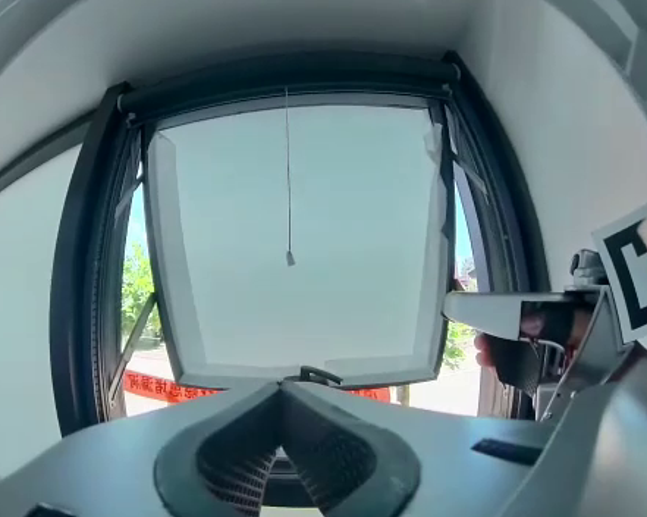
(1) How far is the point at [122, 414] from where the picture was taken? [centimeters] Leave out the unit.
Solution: 31.6
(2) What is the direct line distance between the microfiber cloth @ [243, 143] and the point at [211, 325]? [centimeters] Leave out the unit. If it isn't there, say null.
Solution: null
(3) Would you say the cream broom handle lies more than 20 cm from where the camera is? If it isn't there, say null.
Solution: null
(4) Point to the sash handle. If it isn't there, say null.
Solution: [320, 375]
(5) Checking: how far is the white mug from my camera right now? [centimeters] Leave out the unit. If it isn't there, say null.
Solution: null
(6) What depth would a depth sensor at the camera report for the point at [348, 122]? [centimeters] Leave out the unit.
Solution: 52.5
